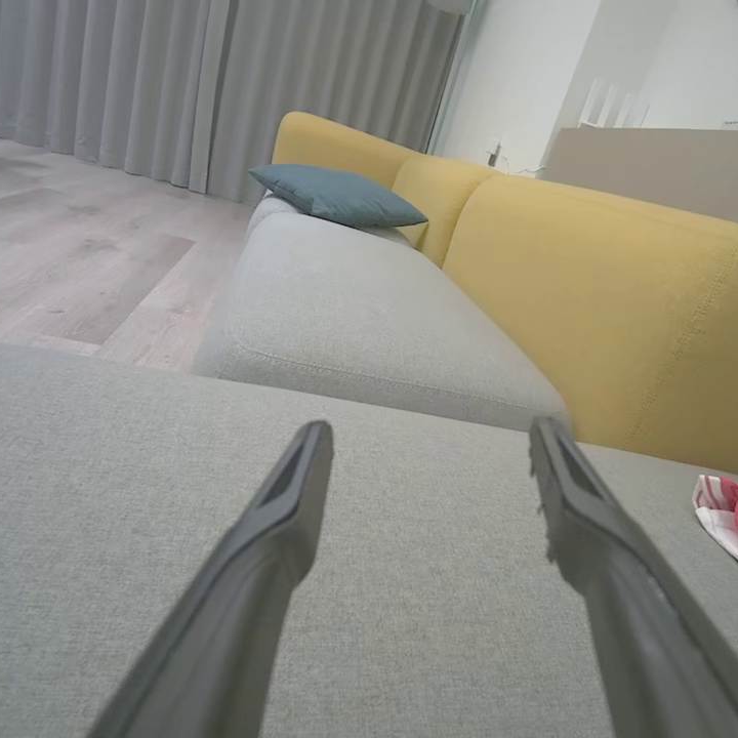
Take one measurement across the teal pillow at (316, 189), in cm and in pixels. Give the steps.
Real size: about 66.2 cm
Opposite edges: (249, 170), (426, 220)
Size in pixels = sqrt((426 - 249)^2 + (220 - 170)^2) = 184 px
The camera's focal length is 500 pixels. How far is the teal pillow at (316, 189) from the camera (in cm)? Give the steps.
Distance from the camera = focal length * real size / size in pixels = 500 * 66.2 / 184 = 179.9 cm
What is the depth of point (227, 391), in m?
0.438
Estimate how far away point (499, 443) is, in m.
0.503
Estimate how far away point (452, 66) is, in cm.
332.0
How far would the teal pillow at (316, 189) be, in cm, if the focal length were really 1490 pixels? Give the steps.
Distance from the camera = focal length * real size / size in pixels = 1490 * 66.2 / 184 = 536.1 cm
